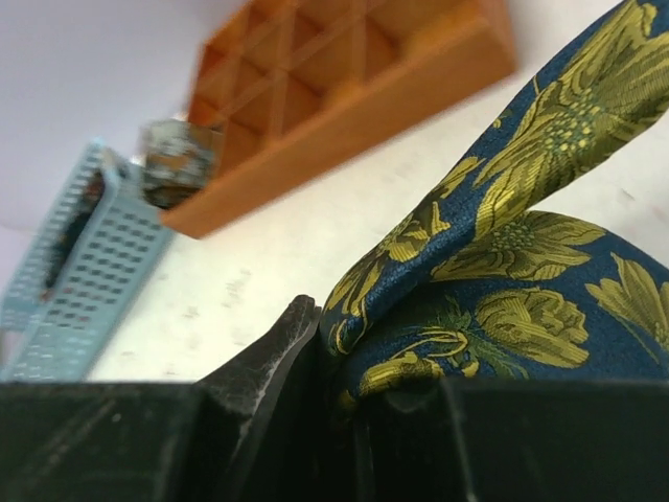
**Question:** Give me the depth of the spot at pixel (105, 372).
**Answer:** The distance from the camera to the spot at pixel (105, 372) is 0.517 m.

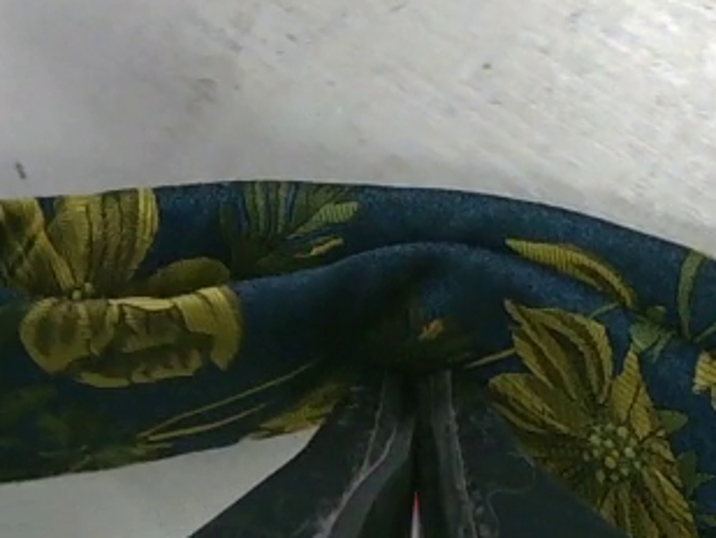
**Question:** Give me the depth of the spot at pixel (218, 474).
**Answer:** The distance from the camera to the spot at pixel (218, 474) is 0.175 m.

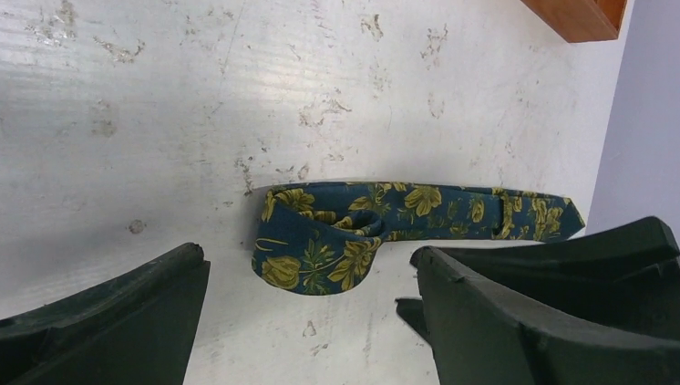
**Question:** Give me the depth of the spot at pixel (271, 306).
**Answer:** The distance from the camera to the spot at pixel (271, 306) is 0.243 m.

